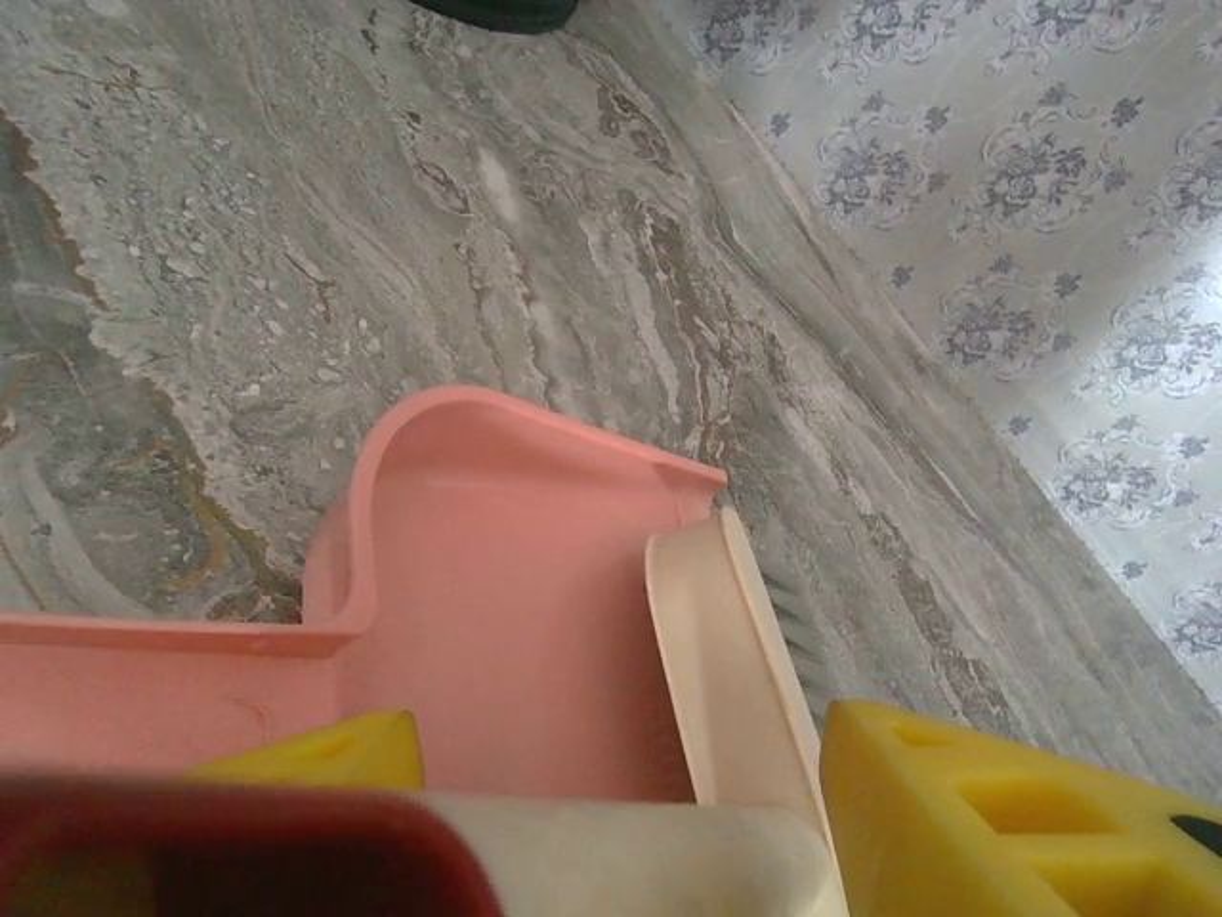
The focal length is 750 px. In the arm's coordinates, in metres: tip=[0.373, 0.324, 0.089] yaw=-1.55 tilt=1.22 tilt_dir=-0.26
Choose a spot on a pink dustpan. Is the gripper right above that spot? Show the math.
Pink dustpan: at (478, 602)
Going straight down, the gripper lands at: (398, 845)
Offset right in the image ≈ 0.009 m
Offset up in the image ≈ 0.051 m
Image right, in the arm's axes = (cos(yaw), sin(yaw)) = (cos(-1.55), sin(-1.55)) = (0.021, -1.000)
Image up, in the arm's axes = (-sin(yaw), cos(yaw)) = (1.000, 0.021)
Move = offset right · image right + offset up · image up = 0.009 · (0.021, -1.000) + 0.051 · (1.000, 0.021) = (0.051, -0.008) m
Target = tip + move = (0.373, 0.324) + (0.051, -0.008) = (0.424, 0.316) m
Length of the move = √(0.051² + (-0.008)²) = 0.052 m
Lined up (within 0.02 m)? 0.052 ≥ 0.02, so no
